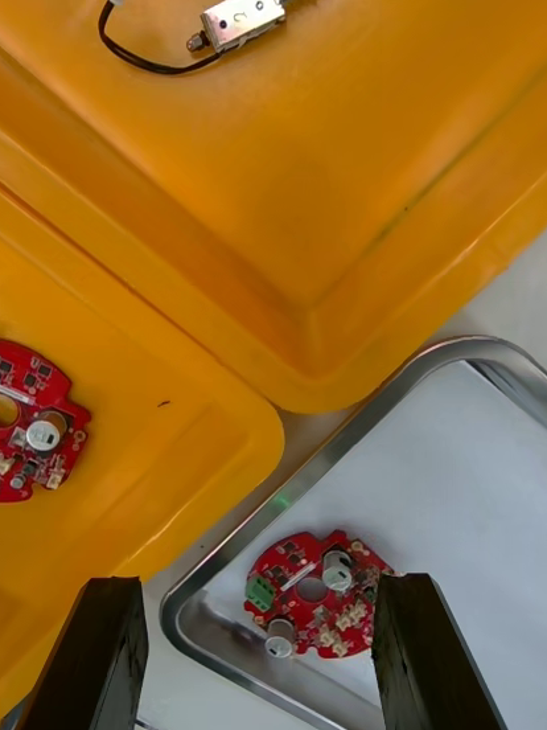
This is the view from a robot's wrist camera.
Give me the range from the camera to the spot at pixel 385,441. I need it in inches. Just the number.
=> 11
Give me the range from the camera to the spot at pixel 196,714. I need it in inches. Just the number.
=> 15
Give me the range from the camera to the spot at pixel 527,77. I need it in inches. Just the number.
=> 8
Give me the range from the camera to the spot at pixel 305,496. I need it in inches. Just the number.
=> 12
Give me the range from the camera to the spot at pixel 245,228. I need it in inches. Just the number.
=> 9
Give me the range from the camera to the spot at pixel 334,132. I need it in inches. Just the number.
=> 9
